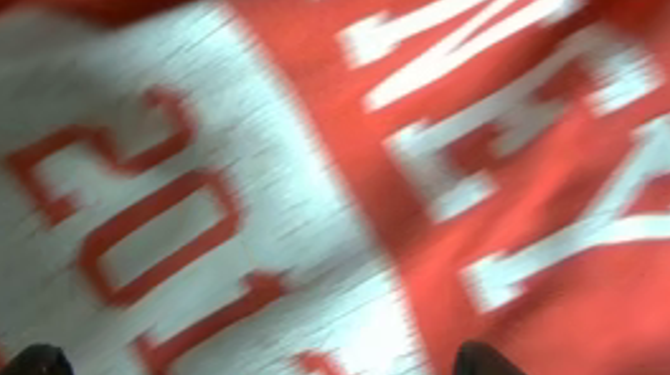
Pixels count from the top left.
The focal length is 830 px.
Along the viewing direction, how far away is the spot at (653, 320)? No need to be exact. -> The spot at (653, 320) sits about 0.17 m away.
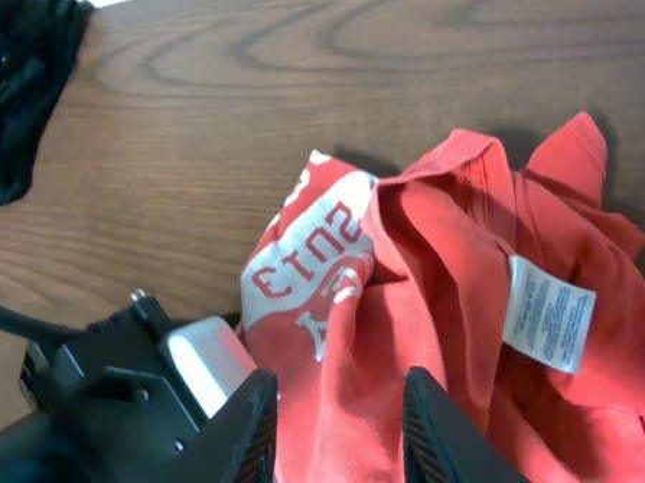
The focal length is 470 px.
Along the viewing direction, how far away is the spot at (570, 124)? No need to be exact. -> The spot at (570, 124) sits about 0.24 m away.
